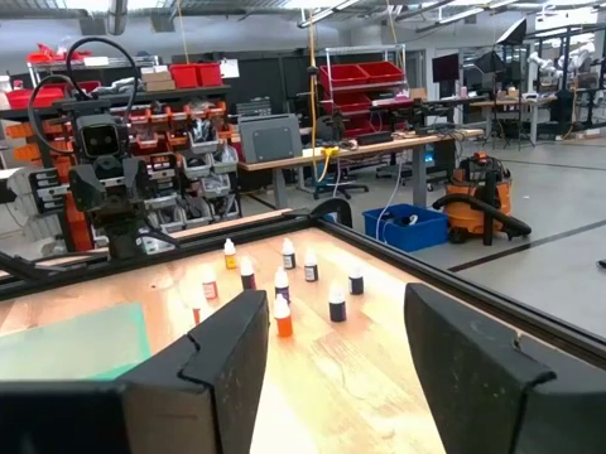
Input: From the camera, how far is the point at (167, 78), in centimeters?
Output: Estimated at 231 cm.
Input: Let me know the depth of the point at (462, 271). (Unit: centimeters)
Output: 246 cm from the camera.
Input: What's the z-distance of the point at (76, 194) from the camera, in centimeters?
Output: I'd estimate 52 cm.
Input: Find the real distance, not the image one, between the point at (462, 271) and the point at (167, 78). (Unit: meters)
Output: approx 2.07 m
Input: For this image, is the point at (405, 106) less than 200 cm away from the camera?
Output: No.
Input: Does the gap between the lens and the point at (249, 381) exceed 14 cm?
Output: No.
